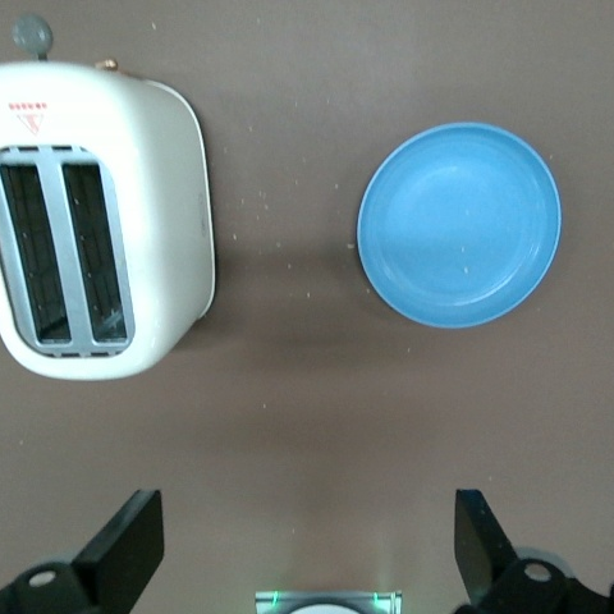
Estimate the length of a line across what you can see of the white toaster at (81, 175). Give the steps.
True size ~ 21.3 cm
Edges: (65, 64), (110, 377)
Size in pixels = sqrt((110 - 65)**2 + (377 - 64)**2) = 316 px
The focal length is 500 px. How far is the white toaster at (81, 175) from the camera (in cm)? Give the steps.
Distance from the camera = focal length * true size / size in pixels = 500 * 21.3 / 316 = 33.7 cm
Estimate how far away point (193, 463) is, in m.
0.59
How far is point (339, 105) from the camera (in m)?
0.47
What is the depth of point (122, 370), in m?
0.37
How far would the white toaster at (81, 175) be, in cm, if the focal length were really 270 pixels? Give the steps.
Distance from the camera = focal length * true size / size in pixels = 270 * 21.3 / 316 = 18.2 cm
